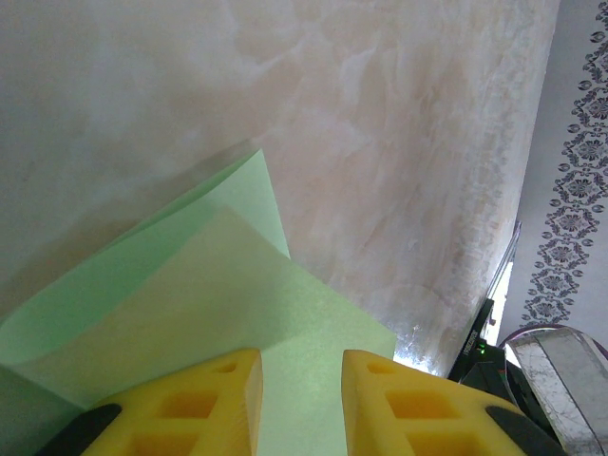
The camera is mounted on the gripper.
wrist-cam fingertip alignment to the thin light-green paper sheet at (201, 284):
left 2.1 cm and up 2.8 cm
